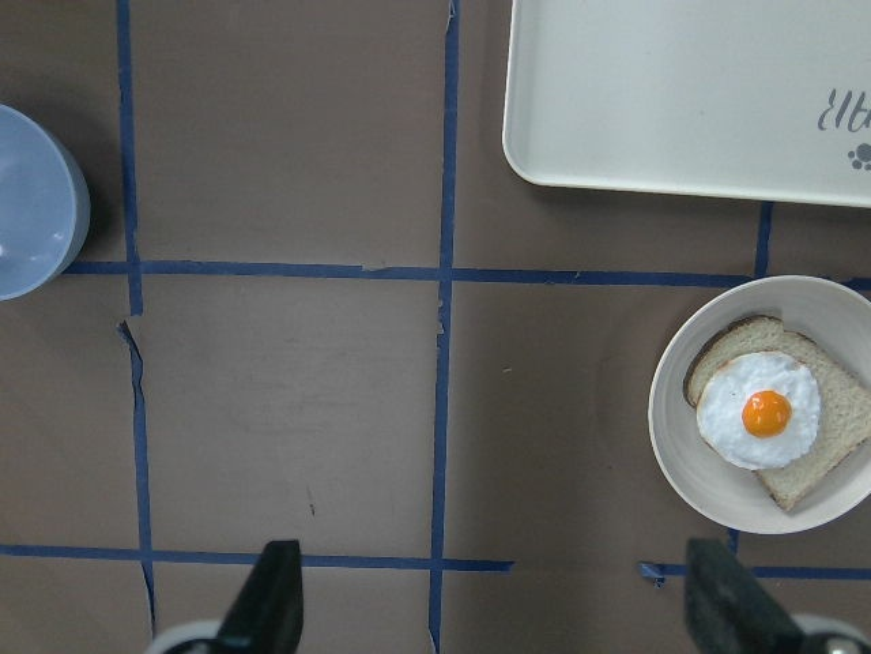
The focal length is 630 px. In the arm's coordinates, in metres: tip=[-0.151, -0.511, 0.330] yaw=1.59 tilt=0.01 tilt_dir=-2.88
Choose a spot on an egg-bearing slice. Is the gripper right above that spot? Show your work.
Egg-bearing slice: pixel (760, 408)
Going straight down, the gripper lands at: (459, 358)
Gap right in the image ~ 0.219 m
Gap up in the image ~ -0.036 m
Image right, in the arm's axes = (cos(yaw), sin(yaw)) = (cos(1.59), sin(1.59)) = (-0.019, 1.000)
Image up, in the arm's axes = (-sin(yaw), cos(yaw)) = (-1.000, -0.019)
Move = gap right * image right + gap up * image up = 0.219 * (-0.019, 1.000) + (-0.036) * (-1.000, -0.019) = (0.032, 0.220) m
Goal = tip + move = (-0.151, -0.511) + (0.032, 0.220) = (-0.119, -0.291) m
Length of the move = sqrt(0.032**2 + 0.220**2) = 0.222 m
Lined up (within 0.02 m)? 0.222 >= 0.02, so no
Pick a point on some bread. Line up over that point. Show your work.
Bread: pixel (845, 421)
Going straight down, the gripper lands at: (459, 358)
Gap right in the image ~ 0.291 m
Gap up in the image ~ -0.051 m
Image right, in the arm's axes = (cos(yaw), sin(yaw)) = (cos(1.59), sin(1.59)) = (-0.019, 1.000)
Image up, in the arm's axes = (-sin(yaw), cos(yaw)) = (-1.000, -0.019)
Move = gap right * image right + gap up * image up = 0.291 * (-0.019, 1.000) + (-0.051) * (-1.000, -0.019) = (0.045, 0.292) m
Goal = tip + move = (-0.151, -0.511) + (0.045, 0.292) = (-0.106, -0.219) m
Length of the move = sqrt(0.045**2 + 0.292**2) = 0.295 m
Lined up before moving (within 0.02 m)? 0.295 >= 0.02, so no
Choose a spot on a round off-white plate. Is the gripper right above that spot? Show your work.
Round off-white plate: pixel (814, 307)
Going straight down, the gripper lands at: (459, 358)
Gap right in the image ~ 0.267 m
Gap up in the image ~ 0.037 m
Image right, in the arm's axes = (cos(yaw), sin(yaw)) = (cos(1.59), sin(1.59)) = (-0.019, 1.000)
Image up, in the arm's axes = (-sin(yaw), cos(yaw)) = (-1.000, -0.019)
Move = gap right * image right + gap up * image up = 0.267 * (-0.019, 1.000) + 0.037 * (-1.000, -0.019) = (-0.042, 0.266) m
Goal = tip + move = (-0.151, -0.511) + (-0.042, 0.266) = (-0.193, -0.245) m
Length of the move = sqrt((-0.042)**2 + 0.266**2) = 0.269 m
Lined up (within 0.02 m)? 0.269 >= 0.02, so no
